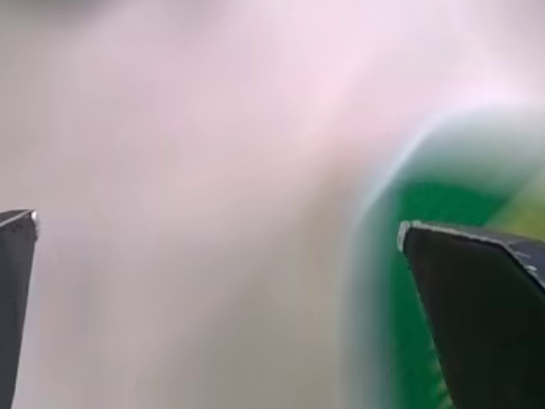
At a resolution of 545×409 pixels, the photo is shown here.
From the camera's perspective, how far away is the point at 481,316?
0.085m

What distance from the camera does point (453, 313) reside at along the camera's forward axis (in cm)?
9.3

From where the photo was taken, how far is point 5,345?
0.261ft

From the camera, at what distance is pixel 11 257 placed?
0.275 feet

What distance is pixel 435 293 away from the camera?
0.098 metres

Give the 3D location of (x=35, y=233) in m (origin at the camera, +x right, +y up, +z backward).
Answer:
(-0.039, -0.005, -0.098)

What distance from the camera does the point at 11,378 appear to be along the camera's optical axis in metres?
0.084

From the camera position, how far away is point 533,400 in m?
0.075

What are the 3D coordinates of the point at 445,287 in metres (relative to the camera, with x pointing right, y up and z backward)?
(0.025, -0.012, -0.095)

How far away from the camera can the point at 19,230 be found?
0.287ft

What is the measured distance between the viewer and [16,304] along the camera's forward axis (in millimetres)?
86
